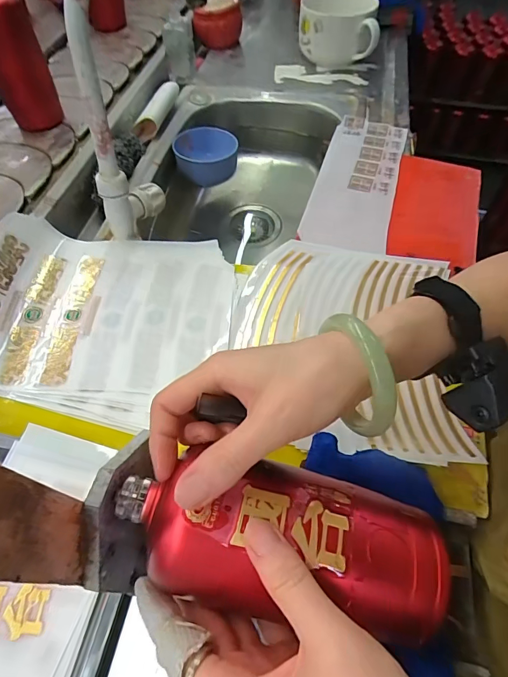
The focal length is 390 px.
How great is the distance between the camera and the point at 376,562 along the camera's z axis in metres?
0.209

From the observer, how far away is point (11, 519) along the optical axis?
6.43 inches

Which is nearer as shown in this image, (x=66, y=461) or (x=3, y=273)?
(x=66, y=461)

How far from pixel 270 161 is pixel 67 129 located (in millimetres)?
359

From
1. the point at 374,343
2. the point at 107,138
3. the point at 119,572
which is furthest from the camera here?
the point at 107,138

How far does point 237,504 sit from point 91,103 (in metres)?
0.400

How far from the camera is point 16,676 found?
268 mm

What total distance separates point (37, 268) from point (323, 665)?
1.575ft

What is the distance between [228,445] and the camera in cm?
19.2

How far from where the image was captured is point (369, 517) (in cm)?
21.8

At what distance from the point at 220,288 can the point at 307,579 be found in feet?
1.065

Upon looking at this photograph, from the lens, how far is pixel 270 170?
744 millimetres

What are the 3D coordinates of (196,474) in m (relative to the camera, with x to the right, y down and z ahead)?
(-0.028, 0.067, 0.190)

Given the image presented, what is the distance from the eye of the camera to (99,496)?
0.217 m

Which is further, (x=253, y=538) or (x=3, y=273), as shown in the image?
(x=3, y=273)

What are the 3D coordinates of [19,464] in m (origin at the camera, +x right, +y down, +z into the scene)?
(-0.200, 0.107, 0.329)

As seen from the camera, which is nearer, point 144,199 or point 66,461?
point 66,461

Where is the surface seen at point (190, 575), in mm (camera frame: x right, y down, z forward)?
(-34, 125, 204)

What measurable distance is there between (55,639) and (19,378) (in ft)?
0.780

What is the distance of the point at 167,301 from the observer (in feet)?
1.443

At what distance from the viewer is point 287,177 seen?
716 millimetres

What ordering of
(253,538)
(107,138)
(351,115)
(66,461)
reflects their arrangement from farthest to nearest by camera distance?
(351,115), (107,138), (66,461), (253,538)

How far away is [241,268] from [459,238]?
0.922ft
